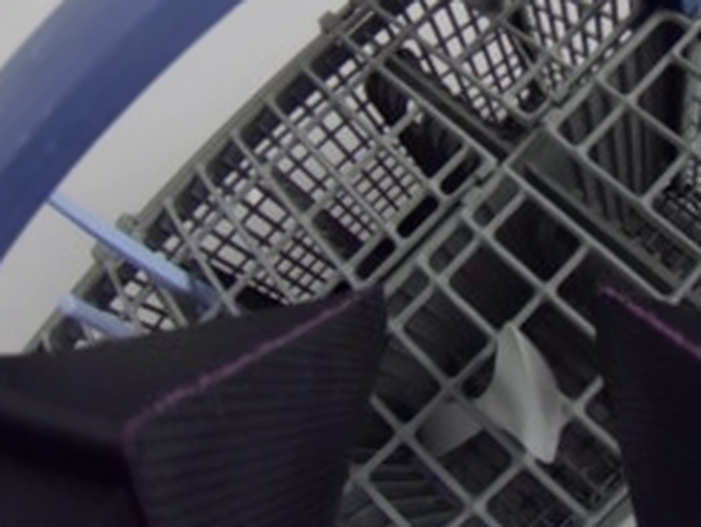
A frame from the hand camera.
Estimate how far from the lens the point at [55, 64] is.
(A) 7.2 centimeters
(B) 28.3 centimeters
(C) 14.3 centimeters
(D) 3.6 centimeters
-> (A)
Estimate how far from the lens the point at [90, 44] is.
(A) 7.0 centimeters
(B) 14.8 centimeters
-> (A)
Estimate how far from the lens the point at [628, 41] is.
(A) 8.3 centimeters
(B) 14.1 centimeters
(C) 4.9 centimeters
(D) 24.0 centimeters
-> (B)
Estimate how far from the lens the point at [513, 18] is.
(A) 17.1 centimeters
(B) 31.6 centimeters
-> (A)
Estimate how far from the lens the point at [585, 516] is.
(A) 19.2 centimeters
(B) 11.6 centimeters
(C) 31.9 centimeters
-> (B)
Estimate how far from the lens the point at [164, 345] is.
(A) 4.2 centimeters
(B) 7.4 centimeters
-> (B)
